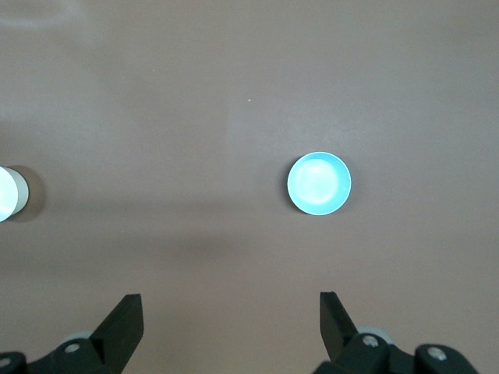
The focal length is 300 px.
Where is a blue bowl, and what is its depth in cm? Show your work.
Location: (319, 181)
Endpoints: (287, 183), (351, 183)
Size in pixels = 351 - 287 = 64 px
Physical size ≈ 12.4 cm
Depth = focal length · physical size / size in pixels = 300 · 12.4 / 64 = 58.1 cm
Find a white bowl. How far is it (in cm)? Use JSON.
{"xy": [10, 193], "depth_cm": 56.7}
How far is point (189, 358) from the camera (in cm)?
65.6
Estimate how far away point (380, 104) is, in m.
0.596
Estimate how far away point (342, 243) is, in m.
0.623
